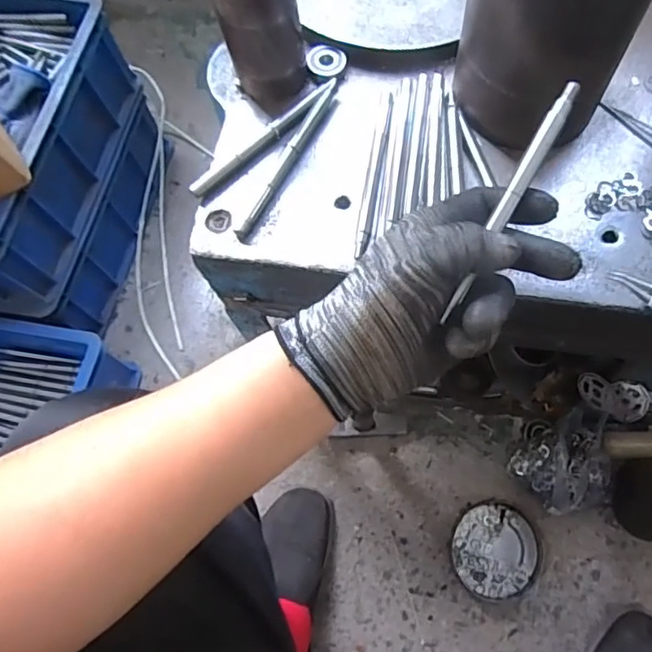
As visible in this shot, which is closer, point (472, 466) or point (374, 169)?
point (374, 169)

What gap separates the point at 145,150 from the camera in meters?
0.938

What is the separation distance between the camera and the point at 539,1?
339mm

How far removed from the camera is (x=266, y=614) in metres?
0.419

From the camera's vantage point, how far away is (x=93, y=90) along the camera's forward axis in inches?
31.35

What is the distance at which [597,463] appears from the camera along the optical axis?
73.5 centimetres

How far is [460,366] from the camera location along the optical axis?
767 mm

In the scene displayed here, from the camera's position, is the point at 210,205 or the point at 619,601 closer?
the point at 210,205

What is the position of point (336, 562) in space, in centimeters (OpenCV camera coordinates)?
(2.1, 32.4, 79.0)

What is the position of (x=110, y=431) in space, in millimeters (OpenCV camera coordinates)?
(-109, 54, 316)

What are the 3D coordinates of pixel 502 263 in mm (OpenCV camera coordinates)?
(98, -34, 295)

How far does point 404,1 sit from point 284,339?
0.386 metres

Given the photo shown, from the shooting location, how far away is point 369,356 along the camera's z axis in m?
0.297

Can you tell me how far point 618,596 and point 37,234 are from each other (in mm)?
894

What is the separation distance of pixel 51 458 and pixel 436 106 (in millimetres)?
383

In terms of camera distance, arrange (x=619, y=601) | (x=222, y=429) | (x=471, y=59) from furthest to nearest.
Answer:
(x=619, y=601) → (x=471, y=59) → (x=222, y=429)

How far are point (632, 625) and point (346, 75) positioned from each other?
0.745 meters

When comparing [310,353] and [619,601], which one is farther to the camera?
[619,601]

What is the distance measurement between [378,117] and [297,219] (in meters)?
0.118

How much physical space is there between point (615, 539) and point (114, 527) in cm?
72.1

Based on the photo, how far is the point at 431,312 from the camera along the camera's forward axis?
29.1 centimetres

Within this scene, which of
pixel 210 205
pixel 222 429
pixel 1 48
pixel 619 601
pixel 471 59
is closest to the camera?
pixel 222 429

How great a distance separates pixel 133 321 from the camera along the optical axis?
0.939 meters
